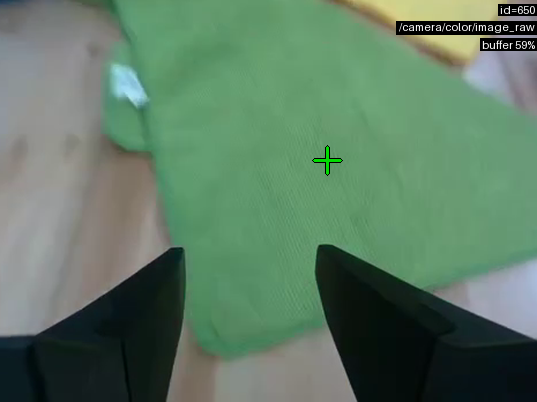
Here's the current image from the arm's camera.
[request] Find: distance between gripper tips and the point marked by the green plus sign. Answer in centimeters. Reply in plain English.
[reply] approx 13.8 cm
